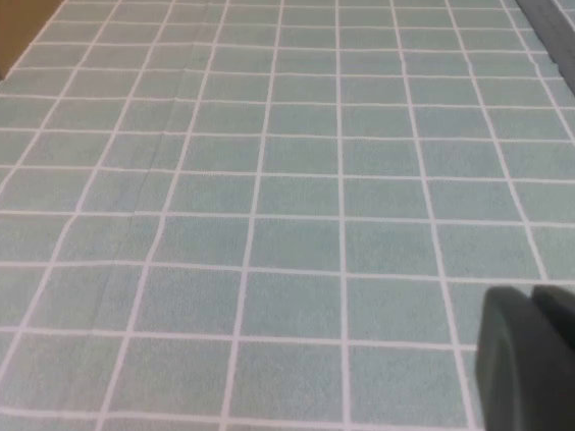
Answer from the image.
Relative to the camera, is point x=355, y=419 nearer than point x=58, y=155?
yes
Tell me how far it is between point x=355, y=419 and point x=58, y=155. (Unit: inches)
9.6 in
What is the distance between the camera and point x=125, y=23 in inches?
20.5 in
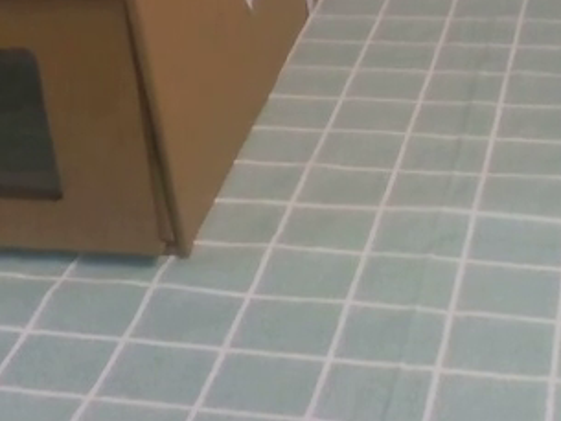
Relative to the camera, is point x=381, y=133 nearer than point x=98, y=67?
no
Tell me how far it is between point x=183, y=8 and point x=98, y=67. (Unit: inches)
2.2 in
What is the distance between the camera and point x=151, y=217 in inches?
21.5 in
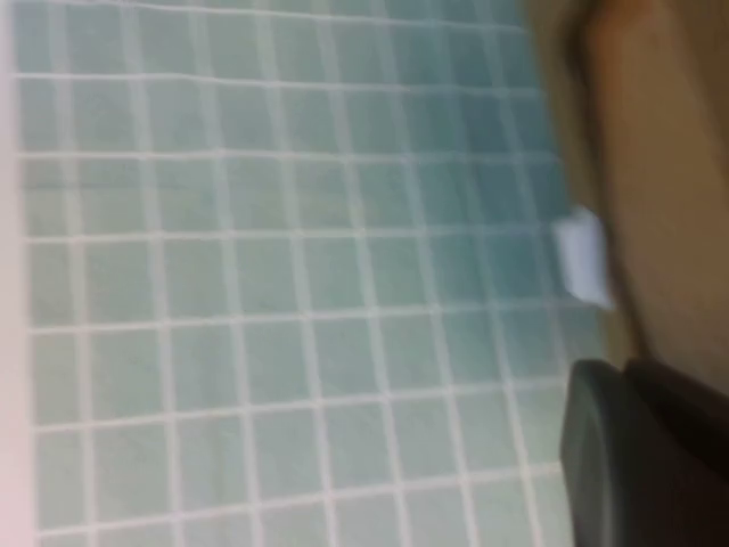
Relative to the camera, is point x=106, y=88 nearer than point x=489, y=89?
yes
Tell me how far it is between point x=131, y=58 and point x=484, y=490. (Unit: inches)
13.0 in
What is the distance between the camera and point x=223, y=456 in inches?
14.4 in
